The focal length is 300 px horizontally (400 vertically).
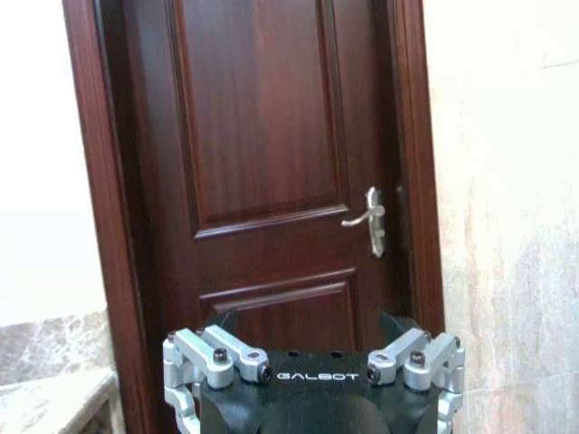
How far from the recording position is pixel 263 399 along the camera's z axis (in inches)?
4.77

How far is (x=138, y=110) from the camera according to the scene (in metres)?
0.81

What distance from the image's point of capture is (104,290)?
2.417 feet

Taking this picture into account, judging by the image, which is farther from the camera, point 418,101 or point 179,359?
point 418,101

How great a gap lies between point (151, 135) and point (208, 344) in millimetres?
790

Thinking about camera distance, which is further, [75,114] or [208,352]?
[75,114]

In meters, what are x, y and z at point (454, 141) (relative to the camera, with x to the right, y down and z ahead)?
(0.406, -0.149, 0.742)

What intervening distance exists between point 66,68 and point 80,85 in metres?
0.07

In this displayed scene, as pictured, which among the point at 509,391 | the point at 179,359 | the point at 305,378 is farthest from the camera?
the point at 509,391

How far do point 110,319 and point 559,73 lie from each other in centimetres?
120.9

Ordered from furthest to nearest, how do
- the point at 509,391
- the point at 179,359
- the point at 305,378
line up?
the point at 509,391
the point at 179,359
the point at 305,378

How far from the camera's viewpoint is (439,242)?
2.393 ft

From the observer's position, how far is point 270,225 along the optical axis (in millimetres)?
844

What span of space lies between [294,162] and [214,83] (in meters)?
0.28

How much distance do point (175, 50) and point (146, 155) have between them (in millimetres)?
232

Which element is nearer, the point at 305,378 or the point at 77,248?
the point at 305,378

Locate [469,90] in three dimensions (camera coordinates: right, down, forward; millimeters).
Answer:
(442, -243, 736)

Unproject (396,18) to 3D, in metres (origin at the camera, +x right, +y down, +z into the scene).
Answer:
(0.253, -0.370, 0.720)

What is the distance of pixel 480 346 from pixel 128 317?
903 mm

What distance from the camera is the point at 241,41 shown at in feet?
2.67

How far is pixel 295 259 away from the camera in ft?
2.79

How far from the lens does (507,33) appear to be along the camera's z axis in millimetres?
730

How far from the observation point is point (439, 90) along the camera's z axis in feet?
2.41
